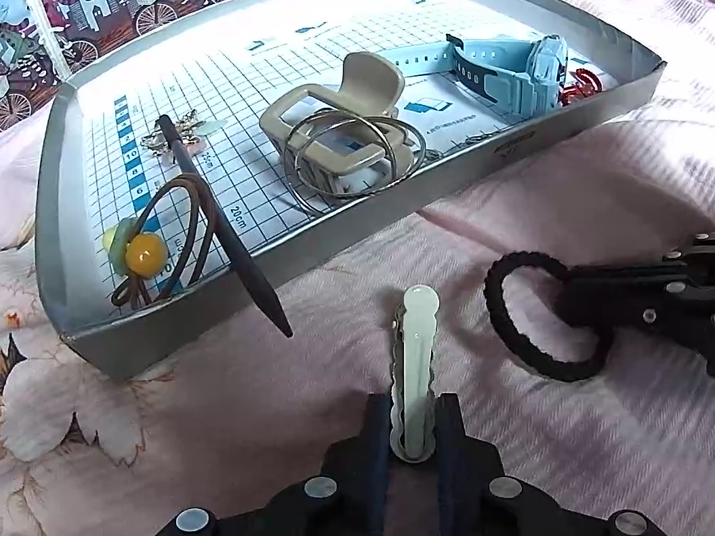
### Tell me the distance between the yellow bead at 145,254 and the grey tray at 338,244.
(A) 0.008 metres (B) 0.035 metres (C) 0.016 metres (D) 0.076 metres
D

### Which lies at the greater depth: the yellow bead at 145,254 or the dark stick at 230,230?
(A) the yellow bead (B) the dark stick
A

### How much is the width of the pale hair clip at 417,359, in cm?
1.3 centimetres.

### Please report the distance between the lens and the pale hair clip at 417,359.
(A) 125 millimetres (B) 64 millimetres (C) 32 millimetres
A

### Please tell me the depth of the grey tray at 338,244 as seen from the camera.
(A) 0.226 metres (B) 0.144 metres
B

